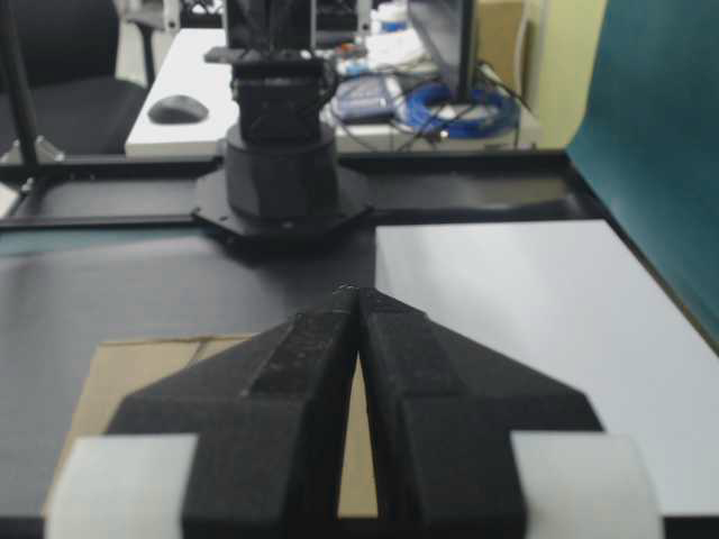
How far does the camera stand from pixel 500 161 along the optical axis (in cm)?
73.7
